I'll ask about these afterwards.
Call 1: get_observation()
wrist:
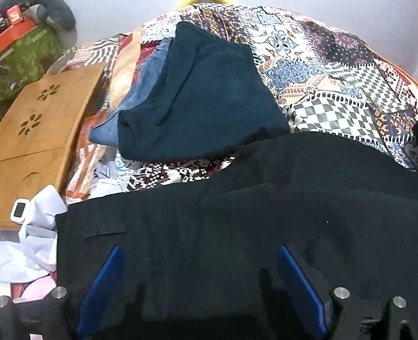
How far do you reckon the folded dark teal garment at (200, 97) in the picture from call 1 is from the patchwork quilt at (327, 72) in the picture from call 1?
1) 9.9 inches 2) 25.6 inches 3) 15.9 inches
1

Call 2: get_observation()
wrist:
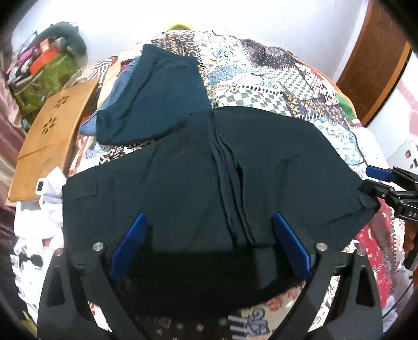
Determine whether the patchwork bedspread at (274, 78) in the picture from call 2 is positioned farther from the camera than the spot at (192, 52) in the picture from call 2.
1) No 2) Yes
1

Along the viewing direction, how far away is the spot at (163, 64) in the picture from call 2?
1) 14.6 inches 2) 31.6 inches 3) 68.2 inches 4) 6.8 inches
1

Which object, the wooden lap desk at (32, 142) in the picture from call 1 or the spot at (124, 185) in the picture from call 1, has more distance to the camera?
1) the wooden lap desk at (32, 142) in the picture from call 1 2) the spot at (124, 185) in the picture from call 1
1

